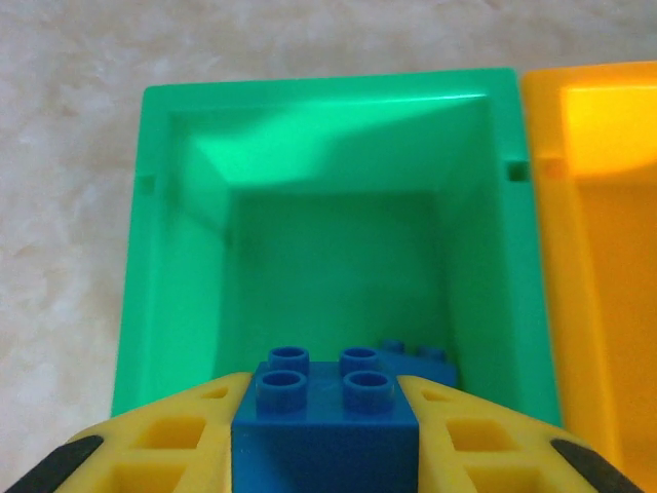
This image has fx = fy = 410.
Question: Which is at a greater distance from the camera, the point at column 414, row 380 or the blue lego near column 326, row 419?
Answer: the point at column 414, row 380

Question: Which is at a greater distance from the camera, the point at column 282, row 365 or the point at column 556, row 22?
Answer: the point at column 556, row 22

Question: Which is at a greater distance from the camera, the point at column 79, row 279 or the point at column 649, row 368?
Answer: the point at column 79, row 279

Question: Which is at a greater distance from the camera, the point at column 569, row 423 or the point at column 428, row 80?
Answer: the point at column 428, row 80

